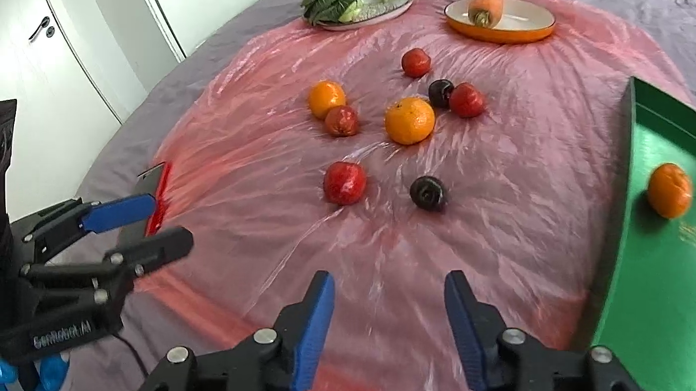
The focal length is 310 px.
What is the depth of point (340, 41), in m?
0.387
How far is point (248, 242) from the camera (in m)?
0.231
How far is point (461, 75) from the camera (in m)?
0.308
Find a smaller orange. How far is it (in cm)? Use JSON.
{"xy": [327, 95], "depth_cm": 29.8}
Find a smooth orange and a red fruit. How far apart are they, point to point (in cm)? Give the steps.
Smooth orange: at (407, 119), depth ≈ 25.6 cm
Red fruit: at (344, 182), depth ≈ 23.1 cm
Offset in the image plane ≈ 7.4 cm
Depth offset = 25.6 - 23.1 = 2.5 cm
Distance = sqrt(offset in the image plane^2 + depth offset^2) = sqrt(7.4^2 + 2.5^2) = 7.8 cm
